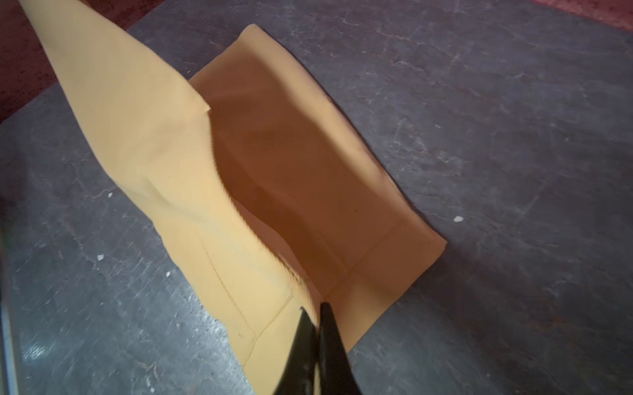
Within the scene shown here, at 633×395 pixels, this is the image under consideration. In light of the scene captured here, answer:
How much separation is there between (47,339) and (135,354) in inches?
4.67

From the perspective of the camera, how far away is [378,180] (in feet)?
0.761

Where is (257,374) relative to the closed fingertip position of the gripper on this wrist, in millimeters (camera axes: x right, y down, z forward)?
(-43, 88, 85)

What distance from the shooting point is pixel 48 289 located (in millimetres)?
268

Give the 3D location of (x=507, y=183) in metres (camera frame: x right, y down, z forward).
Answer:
(0.183, -0.007, 0.210)

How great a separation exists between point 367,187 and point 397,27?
9.18 inches

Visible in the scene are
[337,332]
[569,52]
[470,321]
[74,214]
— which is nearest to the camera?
[337,332]

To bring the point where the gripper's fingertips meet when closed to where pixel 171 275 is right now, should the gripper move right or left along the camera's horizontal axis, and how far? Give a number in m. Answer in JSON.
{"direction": "left", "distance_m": 0.152}

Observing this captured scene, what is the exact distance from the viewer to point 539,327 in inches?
6.64

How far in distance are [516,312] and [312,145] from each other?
23.0cm

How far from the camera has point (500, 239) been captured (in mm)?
194

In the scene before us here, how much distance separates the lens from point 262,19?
1.239 feet

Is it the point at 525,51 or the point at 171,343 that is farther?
the point at 525,51

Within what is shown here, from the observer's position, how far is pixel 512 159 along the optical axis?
0.709 ft

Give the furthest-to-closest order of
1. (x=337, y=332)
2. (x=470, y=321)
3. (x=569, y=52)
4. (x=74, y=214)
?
(x=74, y=214)
(x=569, y=52)
(x=470, y=321)
(x=337, y=332)

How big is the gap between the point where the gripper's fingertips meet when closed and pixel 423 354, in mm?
140

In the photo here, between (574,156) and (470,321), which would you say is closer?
(470,321)

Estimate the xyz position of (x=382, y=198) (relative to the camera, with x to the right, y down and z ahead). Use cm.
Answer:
(7.0, 0.6, 22.5)

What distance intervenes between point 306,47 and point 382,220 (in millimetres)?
266

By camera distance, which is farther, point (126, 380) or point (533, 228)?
point (126, 380)

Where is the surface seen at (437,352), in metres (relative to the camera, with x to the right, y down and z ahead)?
(0.099, 0.118, 0.175)

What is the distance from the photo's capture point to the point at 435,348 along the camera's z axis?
0.176 metres

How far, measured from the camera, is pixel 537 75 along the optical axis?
0.797 ft

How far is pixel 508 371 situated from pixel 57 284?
46.4cm

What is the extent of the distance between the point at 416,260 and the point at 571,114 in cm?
20.9

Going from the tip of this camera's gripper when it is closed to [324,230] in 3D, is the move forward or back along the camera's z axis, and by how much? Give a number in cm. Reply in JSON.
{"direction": "forward", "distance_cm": 12.8}

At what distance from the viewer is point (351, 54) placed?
30.8 cm
